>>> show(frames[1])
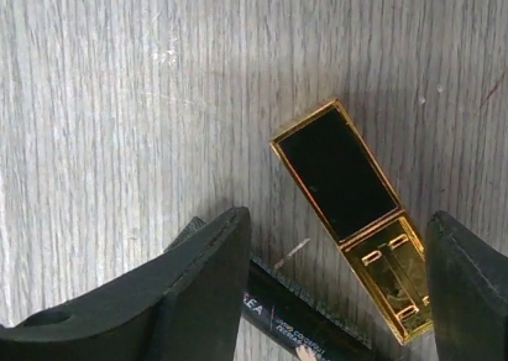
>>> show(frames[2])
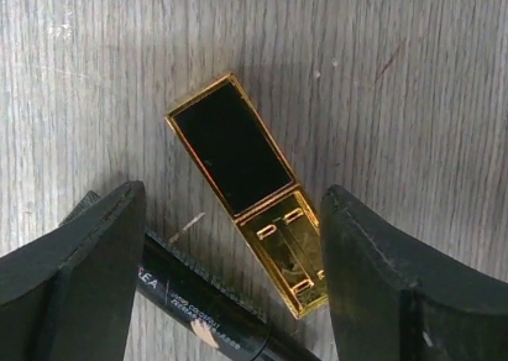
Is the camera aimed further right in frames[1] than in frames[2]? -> No
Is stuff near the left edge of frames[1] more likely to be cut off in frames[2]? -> Yes
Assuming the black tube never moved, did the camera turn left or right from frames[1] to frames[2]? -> Right
